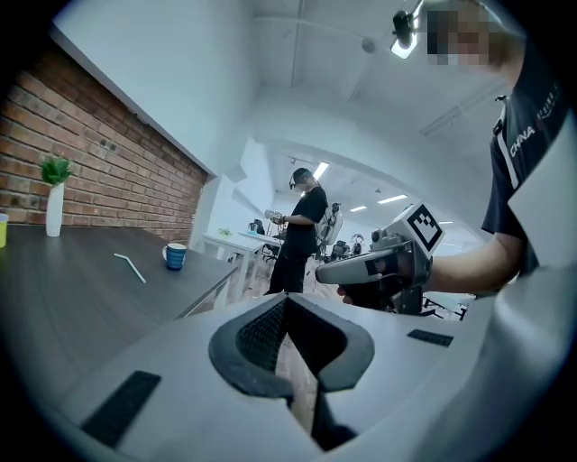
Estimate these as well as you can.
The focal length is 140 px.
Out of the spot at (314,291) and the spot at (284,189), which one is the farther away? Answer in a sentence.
Checking the spot at (314,291) against the spot at (284,189), the farther from the camera turns out to be the spot at (284,189).
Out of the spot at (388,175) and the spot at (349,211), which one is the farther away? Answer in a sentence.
Checking the spot at (388,175) against the spot at (349,211), the farther from the camera turns out to be the spot at (349,211).
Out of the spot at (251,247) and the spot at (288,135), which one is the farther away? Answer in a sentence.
Checking the spot at (251,247) against the spot at (288,135), the farther from the camera turns out to be the spot at (288,135).
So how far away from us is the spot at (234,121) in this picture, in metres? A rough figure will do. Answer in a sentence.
Measured from the camera, the spot at (234,121) is 1.4 m away.
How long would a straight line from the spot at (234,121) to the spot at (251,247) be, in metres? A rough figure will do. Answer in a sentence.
The distance separating the spot at (234,121) and the spot at (251,247) is roughly 1.5 m.
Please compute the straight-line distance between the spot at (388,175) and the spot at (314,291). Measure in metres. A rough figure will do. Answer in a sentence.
Going straight from the spot at (388,175) to the spot at (314,291) covers 2.5 m.
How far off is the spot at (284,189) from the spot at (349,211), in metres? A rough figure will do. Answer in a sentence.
In the real scene, the spot at (349,211) and the spot at (284,189) are separated by 2.7 m, point to point.
